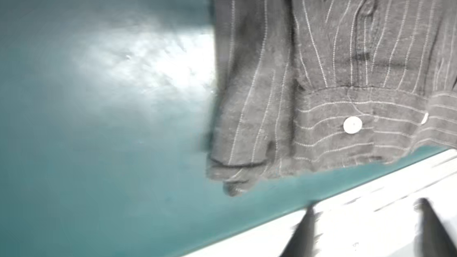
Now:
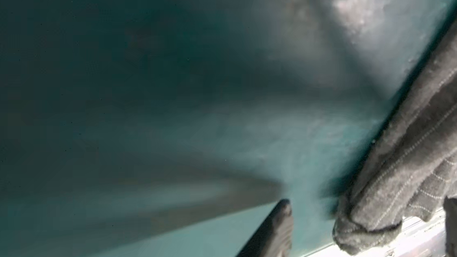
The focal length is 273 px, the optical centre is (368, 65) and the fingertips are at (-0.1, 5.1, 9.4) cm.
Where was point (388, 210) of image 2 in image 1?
[234, 146]
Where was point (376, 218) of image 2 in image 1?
[227, 153]
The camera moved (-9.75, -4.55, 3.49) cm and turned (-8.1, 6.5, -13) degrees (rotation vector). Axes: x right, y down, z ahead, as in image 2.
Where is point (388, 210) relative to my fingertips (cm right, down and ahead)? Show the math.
Match in image 1: (234, 146)
Lens distortion: small
Without the rotation = (234, 146) rotated by (8.1, -6.5, 13) degrees = (186, 73)
Parallax in x = 186 - 388 = -202 px
Pixels from centre = 186 - 368 = -182 px
Depth = (focal length × move right - pixels from centre × move ahead) / parallax = (273 × (-9.75) - (-182) × 3.49) / (-202) = (-2661.75 - (-635.18)) / (-202) = -2026.57 / (-202) = 10.0 cm
Right of the camera ≈ 0.7 cm
Down from the camera ≈ 5.0 cm
Offset = (right, down, depth) - fingertips = (0.7, 5.0, 10.0) - (-0.1, 5.1, 9.4) = (0.8, -0.1, 0.6) cm
Would closing now pinch that exact spot? maybe
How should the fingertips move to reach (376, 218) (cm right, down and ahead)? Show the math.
Match in image 1: (227, 153)
Lens distortion: small
Without the rotation = (227, 153) rotated by (8.1, -6.5, 13) degrees = (177, 78)
Parallax in x = 177 - 376 = -199 px
Pixels from centre = 177 - 368 = -191 px
Depth = (focal length × move right - pixels from centre × move ahead) / parallax = (273 × (-9.75) - (-191) × 3.49) / (-199) = (-2661.75 - (-666.59)) / (-199) = -1995.16 / (-199) = 10.0 cm
Right of the camera ≈ 0.3 cm
Down from the camera ≈ 5.3 cm
Offset = (right, down, depth) - fingertips = (0.3, 5.3, 10.0) - (-0.1, 5.1, 9.4) = (0.4, 0.2, 0.6) cm
Would closing now pinch that exact spot? yes
